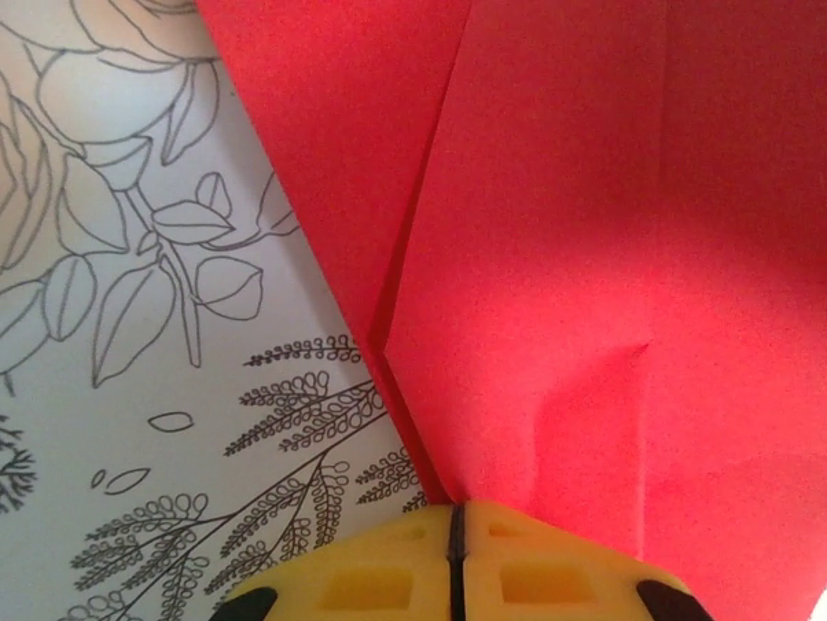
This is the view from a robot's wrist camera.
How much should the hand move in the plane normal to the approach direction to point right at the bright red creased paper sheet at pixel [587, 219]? It's 2.1 cm right and 5.0 cm up in the gripper's frame.
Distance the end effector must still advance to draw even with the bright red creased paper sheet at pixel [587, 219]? 1.6 cm or so.
